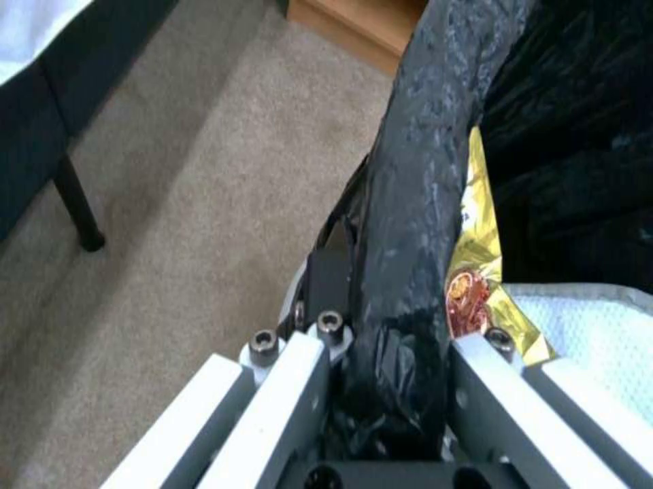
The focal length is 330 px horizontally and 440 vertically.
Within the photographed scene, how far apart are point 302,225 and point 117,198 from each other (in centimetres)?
31.7

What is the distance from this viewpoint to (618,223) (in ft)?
0.68

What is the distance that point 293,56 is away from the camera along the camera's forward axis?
0.82 metres

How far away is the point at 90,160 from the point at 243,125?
0.897 ft

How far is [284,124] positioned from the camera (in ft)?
2.37

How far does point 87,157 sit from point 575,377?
2.241ft

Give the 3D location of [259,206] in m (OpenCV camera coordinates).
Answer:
(-0.126, -0.052, 0.627)

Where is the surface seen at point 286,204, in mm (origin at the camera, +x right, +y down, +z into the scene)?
(-78, -56, 646)

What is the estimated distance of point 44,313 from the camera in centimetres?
45.6

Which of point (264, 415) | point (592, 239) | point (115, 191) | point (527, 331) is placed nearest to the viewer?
point (264, 415)

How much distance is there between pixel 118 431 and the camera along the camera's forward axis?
1.419 ft

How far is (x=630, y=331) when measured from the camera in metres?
0.20

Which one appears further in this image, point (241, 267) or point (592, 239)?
point (241, 267)

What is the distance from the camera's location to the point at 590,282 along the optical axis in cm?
22.6

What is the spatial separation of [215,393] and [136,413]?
1.520ft

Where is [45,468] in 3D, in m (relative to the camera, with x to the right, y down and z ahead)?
(-0.340, 0.205, 0.398)

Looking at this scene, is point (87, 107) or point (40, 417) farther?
point (40, 417)

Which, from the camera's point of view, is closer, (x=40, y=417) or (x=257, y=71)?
(x=40, y=417)

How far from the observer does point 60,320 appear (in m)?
0.46

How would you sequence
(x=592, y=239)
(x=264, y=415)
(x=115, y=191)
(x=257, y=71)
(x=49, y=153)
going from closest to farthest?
(x=264, y=415) < (x=592, y=239) < (x=49, y=153) < (x=115, y=191) < (x=257, y=71)

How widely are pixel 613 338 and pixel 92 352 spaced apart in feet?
1.86

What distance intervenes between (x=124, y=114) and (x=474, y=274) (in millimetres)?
665

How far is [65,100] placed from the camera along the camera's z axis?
33.0 cm
